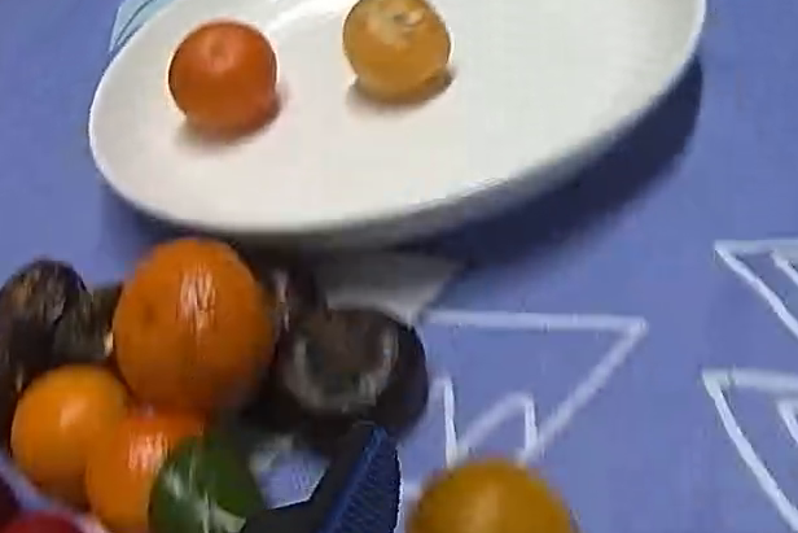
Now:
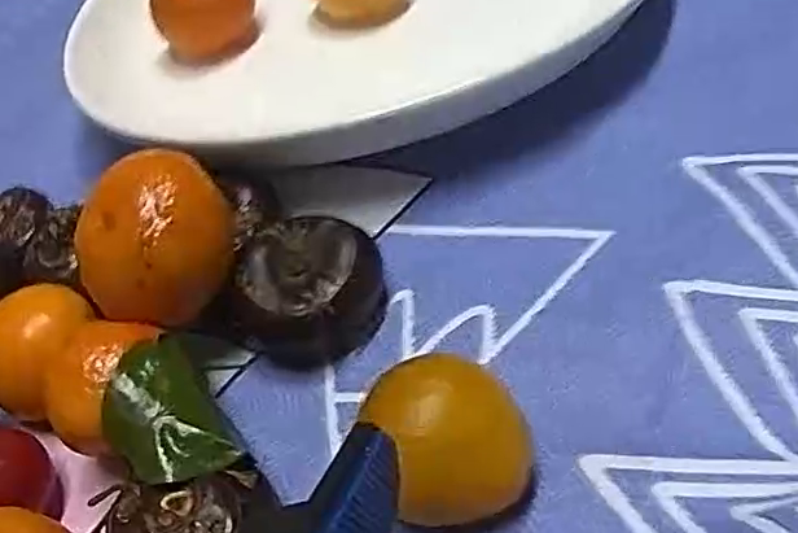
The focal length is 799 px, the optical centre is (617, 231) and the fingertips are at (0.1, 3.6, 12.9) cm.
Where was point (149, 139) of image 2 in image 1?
[179, 221]
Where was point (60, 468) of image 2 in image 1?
out of view
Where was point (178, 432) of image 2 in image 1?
[226, 526]
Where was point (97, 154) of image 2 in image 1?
[127, 232]
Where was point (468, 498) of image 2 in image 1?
out of view
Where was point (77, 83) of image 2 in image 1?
[102, 157]
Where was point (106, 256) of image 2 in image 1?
[148, 350]
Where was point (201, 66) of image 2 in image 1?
[225, 142]
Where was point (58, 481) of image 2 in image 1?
out of view
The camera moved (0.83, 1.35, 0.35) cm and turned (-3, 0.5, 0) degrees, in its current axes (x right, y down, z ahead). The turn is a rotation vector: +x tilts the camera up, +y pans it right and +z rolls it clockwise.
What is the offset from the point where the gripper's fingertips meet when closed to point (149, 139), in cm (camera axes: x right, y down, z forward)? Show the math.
Match in image 1: (179, 221)
Lens distortion: too large to triangulate
Depth by eye ≈ 21.4 cm
Right of the camera ≈ -14.4 cm
Down from the camera ≈ -2.8 cm
From the fingertips = (right, down, depth) - fingertips = (-14.4, -2.8, 21.4) - (0.1, 3.6, 12.9) = (-14.5, -6.4, 8.5) cm
Would closing now pinch that exact spot? no
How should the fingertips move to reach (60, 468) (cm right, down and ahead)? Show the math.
Match in image 1: out of view, so can't triangulate
Depth by eye ≈ 17.0 cm
Right of the camera ≈ -15.0 cm
Down from the camera ≈ 6.4 cm
From the fingertips = (right, down, depth) - fingertips = (-15.0, 6.4, 17.0) - (0.1, 3.6, 12.9) = (-15.1, 2.8, 4.1) cm
Would closing now pinch that exact spot? no
